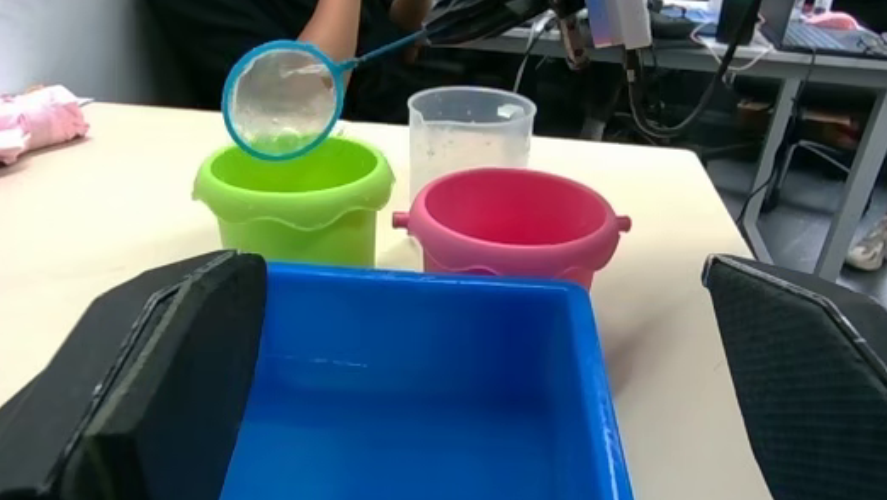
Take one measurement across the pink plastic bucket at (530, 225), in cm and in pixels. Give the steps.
Actual size: about 12.4 cm
Endpoints: (397, 212), (618, 234)
Size in pixels = sqrt((618 - 397)^2 + (234 - 212)^2) = 222 px
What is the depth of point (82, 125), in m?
0.70
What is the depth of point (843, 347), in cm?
6.9
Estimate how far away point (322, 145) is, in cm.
45.3
